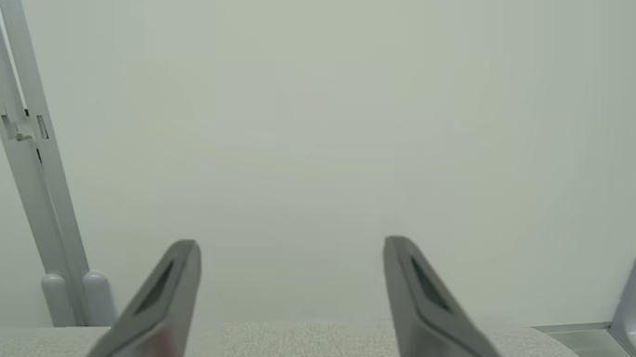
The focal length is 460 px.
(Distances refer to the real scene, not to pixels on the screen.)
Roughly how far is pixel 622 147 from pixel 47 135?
0.862 meters

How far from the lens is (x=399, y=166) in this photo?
712mm

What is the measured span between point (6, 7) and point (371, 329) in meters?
0.602

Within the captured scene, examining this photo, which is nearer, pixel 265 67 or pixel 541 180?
pixel 265 67

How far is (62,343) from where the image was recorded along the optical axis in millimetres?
405

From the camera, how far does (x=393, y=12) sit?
2.075ft

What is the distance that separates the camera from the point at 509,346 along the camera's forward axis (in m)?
0.425

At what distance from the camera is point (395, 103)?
0.677 m

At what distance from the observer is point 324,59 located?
0.643 metres

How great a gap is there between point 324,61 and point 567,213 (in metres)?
0.469

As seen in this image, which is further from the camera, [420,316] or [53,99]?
[53,99]

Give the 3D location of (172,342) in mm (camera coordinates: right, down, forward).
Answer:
(-28, 31, 83)

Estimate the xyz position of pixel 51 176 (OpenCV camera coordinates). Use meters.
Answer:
(-0.401, -0.004, 0.660)

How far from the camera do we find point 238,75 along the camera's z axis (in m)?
0.637

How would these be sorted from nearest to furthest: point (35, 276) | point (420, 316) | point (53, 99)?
point (420, 316) → point (53, 99) → point (35, 276)

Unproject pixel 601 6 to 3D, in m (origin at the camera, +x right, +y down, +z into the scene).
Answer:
(0.378, -0.229, 0.664)

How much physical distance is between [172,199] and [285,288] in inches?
9.58

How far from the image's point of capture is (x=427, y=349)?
0.278ft

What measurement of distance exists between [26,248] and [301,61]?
527 mm

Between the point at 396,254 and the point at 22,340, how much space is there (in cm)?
44.9

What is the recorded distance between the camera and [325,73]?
65.0 cm

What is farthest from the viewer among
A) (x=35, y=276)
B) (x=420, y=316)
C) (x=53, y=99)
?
(x=35, y=276)

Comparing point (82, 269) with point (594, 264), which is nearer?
point (82, 269)
